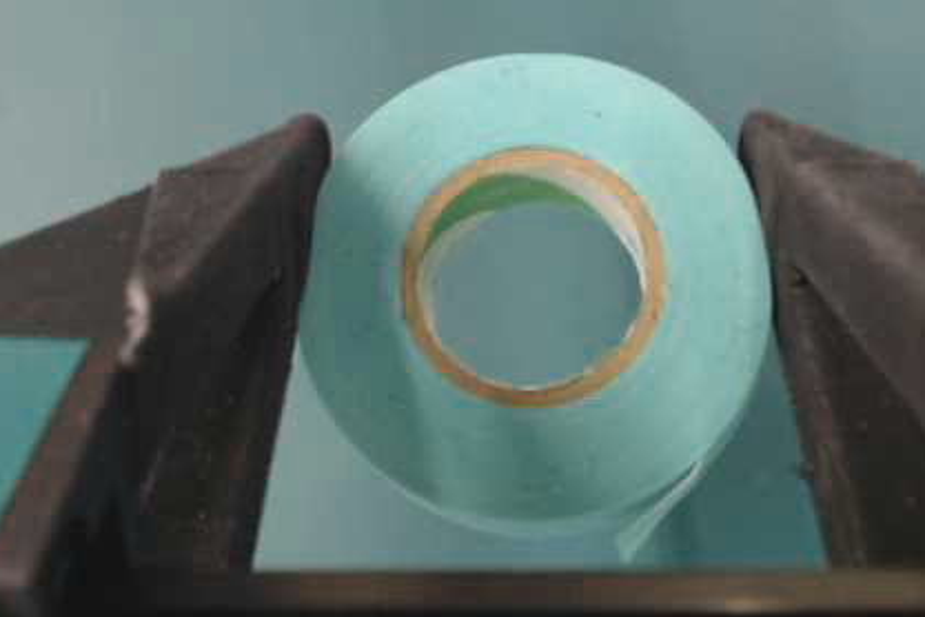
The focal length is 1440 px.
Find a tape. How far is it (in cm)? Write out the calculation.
Location: (597, 449)
Edge pixels: (501, 532), (576, 59)
Apparent size = sqrt((576 - 501)^2 + (532 - 59)^2) = 479 px
Real size: about 5.3 cm
Depth = focal length * real size / apparent size = 1440 * 5.3 / 479 = 15.9 cm
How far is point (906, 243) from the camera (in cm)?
10.9
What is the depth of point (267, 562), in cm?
20.6
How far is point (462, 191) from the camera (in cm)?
16.2
